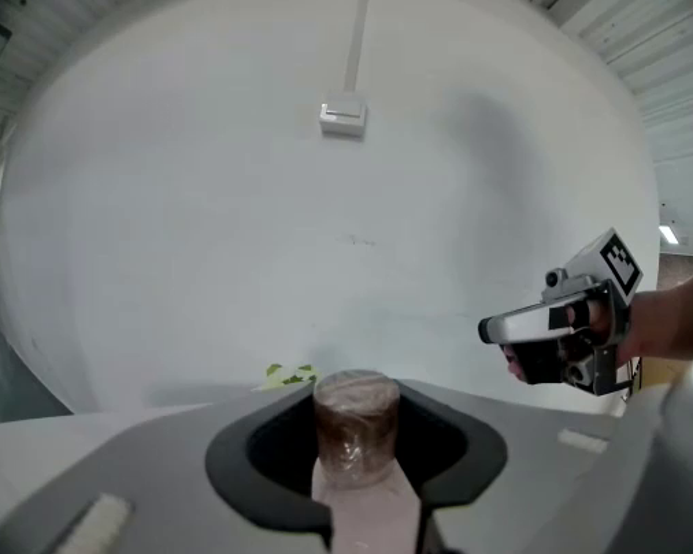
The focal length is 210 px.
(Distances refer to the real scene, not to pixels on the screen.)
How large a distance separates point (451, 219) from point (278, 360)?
0.495 metres

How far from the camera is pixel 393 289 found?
425 millimetres

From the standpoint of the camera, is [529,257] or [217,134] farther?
[529,257]

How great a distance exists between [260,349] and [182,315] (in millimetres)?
213

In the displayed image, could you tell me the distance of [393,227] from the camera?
41.2 cm

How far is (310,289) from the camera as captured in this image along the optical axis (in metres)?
0.422

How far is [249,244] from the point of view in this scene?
0.410 m

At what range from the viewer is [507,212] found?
411 millimetres

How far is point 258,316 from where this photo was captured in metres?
0.426

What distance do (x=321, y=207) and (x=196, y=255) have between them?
29.8 centimetres

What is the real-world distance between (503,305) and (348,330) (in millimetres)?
391

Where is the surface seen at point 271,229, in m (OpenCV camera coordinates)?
(-0.153, -0.098, 0.408)

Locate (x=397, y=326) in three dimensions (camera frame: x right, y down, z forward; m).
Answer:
(0.112, 0.108, 0.434)

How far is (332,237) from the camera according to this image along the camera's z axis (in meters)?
0.412

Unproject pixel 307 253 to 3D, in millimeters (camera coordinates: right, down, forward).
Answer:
(-79, -47, 415)

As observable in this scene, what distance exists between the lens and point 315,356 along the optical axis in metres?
0.436

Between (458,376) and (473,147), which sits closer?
(473,147)

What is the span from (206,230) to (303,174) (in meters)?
0.244

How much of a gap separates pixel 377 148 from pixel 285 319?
16.20 inches

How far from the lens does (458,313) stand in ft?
1.426
